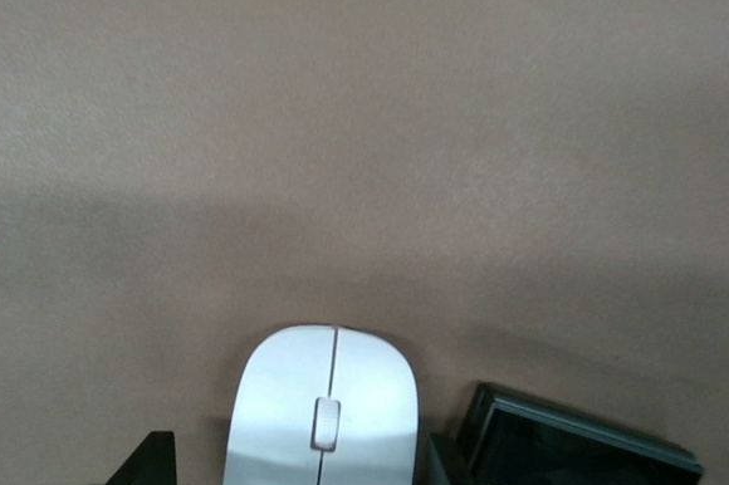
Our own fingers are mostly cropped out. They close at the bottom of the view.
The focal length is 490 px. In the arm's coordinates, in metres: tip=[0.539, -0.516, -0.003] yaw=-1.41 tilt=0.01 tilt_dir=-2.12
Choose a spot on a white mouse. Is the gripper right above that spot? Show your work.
White mouse: pixel (319, 454)
Where the gripper would land: (300, 465)
Gap right in the picture ≈ 0.007 m
Gap up in the picture ≈ 0.015 m
Picture right, in the arm's axes = (cos(yaw), sin(yaw)) = (cos(-1.41), sin(-1.41)) = (0.160, -0.987)
Picture up, in the arm's axes = (-sin(yaw), cos(yaw)) = (0.987, 0.160)
Move = gap right × picture right + gap up × picture up = 0.007 × (0.160, -0.987) + 0.015 × (0.987, 0.160) = (0.016, -0.005) m
New position = tip + move = (0.539, -0.516) + (0.016, -0.005) = (0.555, -0.521) m
Length of the move = √(0.016² + (-0.005)²) = 0.017 m
Lined up (within 0.02 m)? 0.017 < 0.02, so yes
